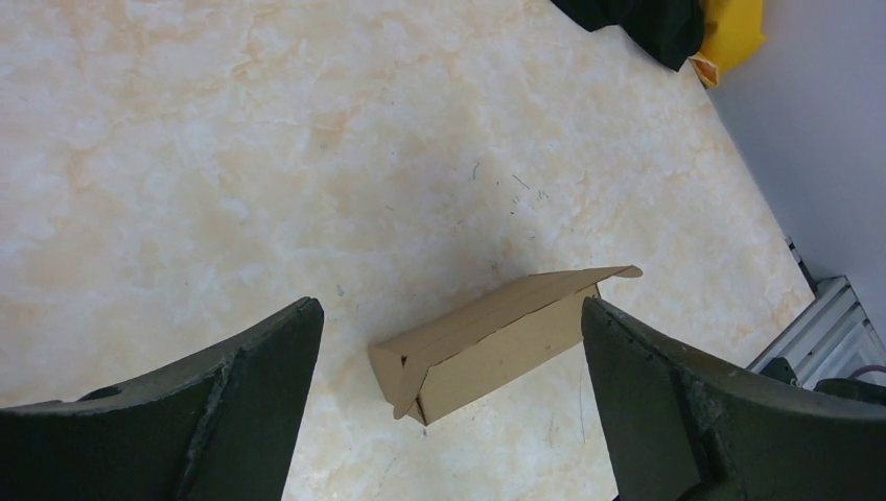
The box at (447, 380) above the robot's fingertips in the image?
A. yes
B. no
B. no
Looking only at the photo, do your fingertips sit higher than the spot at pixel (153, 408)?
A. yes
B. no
A. yes
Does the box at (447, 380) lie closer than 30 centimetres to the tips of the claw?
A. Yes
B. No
A. Yes
